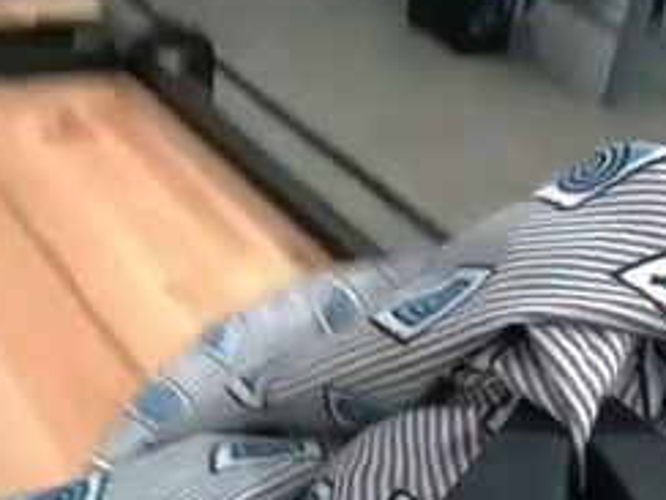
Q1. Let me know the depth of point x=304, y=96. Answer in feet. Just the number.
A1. 9.6

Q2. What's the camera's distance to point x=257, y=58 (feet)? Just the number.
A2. 10.3

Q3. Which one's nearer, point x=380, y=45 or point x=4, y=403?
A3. point x=4, y=403

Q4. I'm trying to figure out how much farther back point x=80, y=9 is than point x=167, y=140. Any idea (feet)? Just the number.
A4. 0.5

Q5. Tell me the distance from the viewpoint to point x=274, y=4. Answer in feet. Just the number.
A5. 12.0

